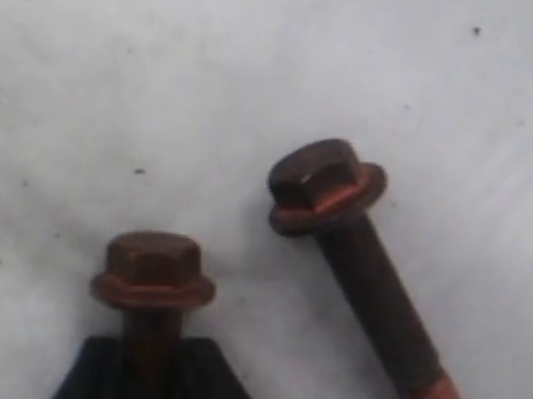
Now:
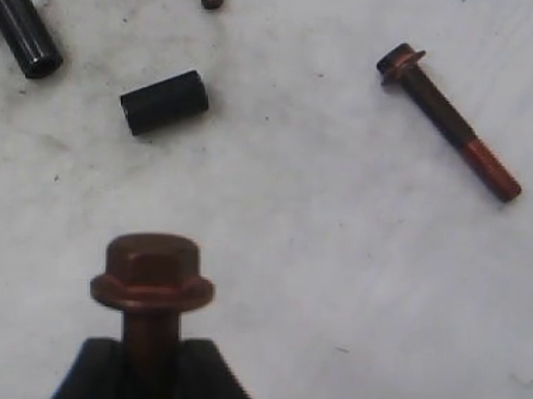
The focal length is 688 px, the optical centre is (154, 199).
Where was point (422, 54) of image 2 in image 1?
[378, 188]
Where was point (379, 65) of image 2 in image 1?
[276, 186]
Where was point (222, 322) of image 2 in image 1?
out of view
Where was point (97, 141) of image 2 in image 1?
out of view
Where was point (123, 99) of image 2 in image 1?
out of view
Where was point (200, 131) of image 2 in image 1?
out of view
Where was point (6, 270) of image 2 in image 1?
out of view
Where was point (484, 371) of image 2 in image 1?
out of view
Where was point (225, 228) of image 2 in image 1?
out of view
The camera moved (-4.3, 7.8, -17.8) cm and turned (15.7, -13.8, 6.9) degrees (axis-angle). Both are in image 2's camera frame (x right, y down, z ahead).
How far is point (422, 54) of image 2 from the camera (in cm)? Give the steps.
In image 1: (378, 188)
Lens distortion: small
Without the rotation = (378, 188) rotated by (-15.7, 13.8, -6.9) degrees = (601, 349)
Shift in y = 349 - 54 = 295 px
Pixels from centre = 349 - 199 = 150 px
Depth = (focal length × move down - pixels from centre × move ahead) / shift = (688 × 7.8 - 150 × (-17.8)) / 295 = (5366.4 - (-2670)) / 295 = 8036.4 / 295 = 27.2 cm
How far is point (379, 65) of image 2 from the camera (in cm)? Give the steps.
In image 1: (276, 186)
Lens distortion: small
Without the rotation = (276, 186) rotated by (-15.7, 13.8, -6.9) degrees = (475, 358)
Shift in y = 358 - 65 = 293 px
Pixels from centre = 358 - 199 = 159 px
Depth = (focal length × move down - pixels from centre × move ahead) / shift = (688 × 7.8 - 159 × (-17.8)) / 293 = (5366.4 - (-2830.2)) / 293 = 8196.6 / 293 = 28.0 cm
